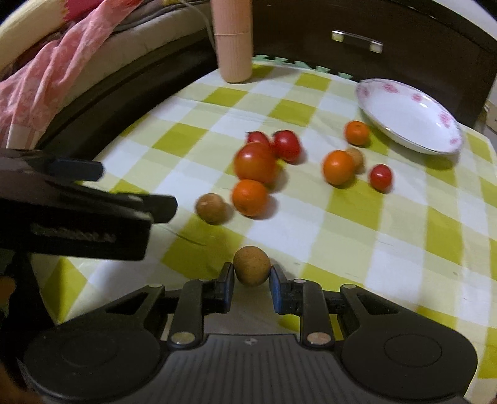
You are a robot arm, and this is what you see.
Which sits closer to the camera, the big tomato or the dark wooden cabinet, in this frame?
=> The nearer one is the big tomato.
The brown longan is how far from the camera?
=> It's about 13.8 cm away.
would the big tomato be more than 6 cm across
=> No.
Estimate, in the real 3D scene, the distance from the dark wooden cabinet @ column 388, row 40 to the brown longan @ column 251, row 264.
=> They're about 43.9 cm apart.
